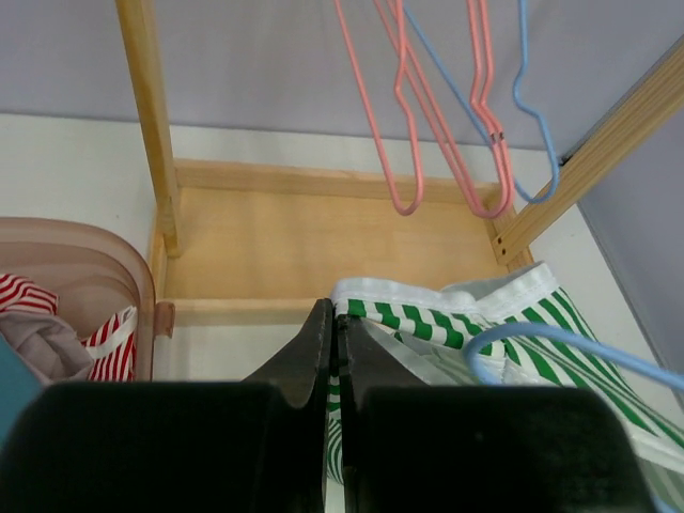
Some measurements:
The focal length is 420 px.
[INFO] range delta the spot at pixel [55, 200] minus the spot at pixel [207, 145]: -11.6 centimetres
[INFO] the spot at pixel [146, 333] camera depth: 41.3 centimetres
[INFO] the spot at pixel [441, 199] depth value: 73.3 centimetres
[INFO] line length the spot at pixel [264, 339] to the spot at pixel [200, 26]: 43.0 centimetres
